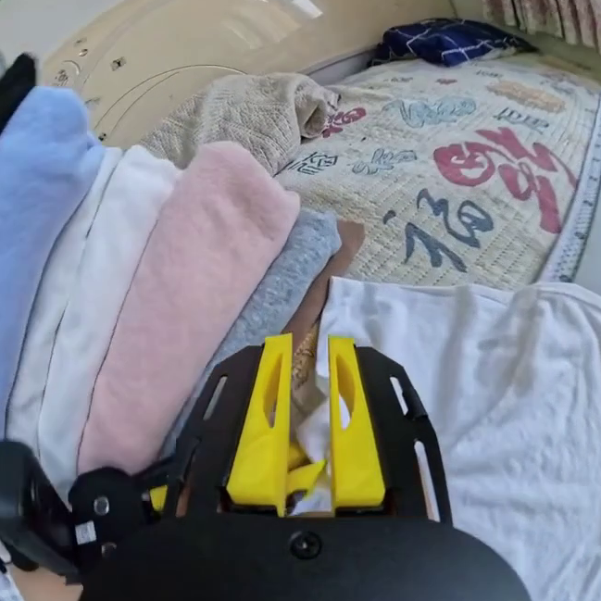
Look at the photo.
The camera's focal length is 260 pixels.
Operator: Which one's nearer, pixel <310, 214> or pixel <476, 187>?
Robot: pixel <310, 214>
Operator: Which one's nearer, pixel <238, 441> or pixel <240, 378>?
Robot: pixel <238, 441>
Operator: Which one's nearer, pixel <220, 543> or pixel <210, 303>?
Robot: pixel <220, 543>
Operator: What's the length of the vector from pixel <238, 441> to pixel <475, 354>, in inches? Roughly is fine.
Robot: 7 in
Operator: How much distance lies between pixel <310, 214> and pixel <210, 303>, point to point, in inches? Roughly is fine.
Robot: 4 in
Operator: How far is pixel <475, 354> from where the picture was taken, in inches? Roughly is fine.
Robot: 7 in
Operator: how far pixel <476, 187> from pixel <220, 543>
Measure in inches. Roughly is fine.
Robot: 14 in
